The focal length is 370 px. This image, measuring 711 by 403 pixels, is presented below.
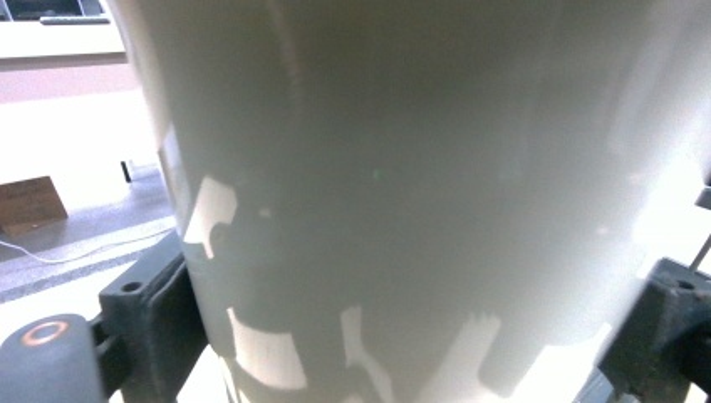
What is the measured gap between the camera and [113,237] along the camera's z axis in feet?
5.975

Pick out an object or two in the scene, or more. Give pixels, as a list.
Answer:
- cup (403, 187)

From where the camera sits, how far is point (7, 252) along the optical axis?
1.686m
